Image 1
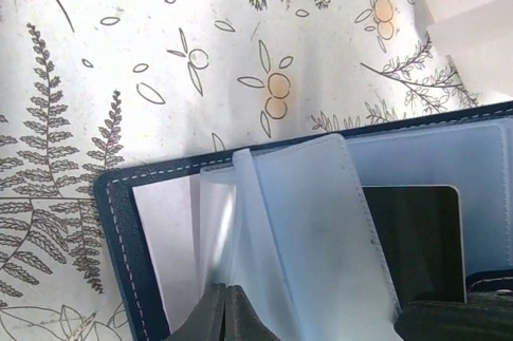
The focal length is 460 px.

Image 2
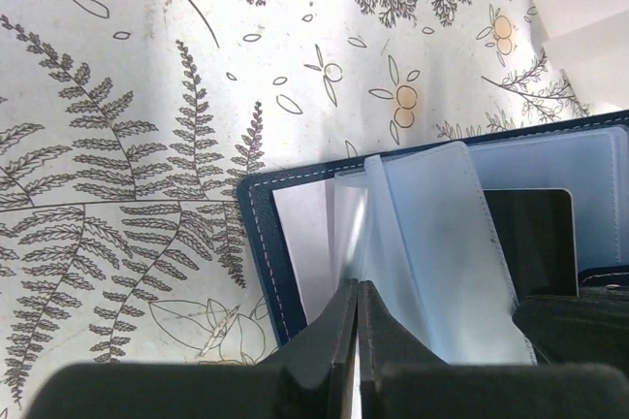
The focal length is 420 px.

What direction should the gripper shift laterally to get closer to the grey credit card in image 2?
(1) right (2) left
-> 1
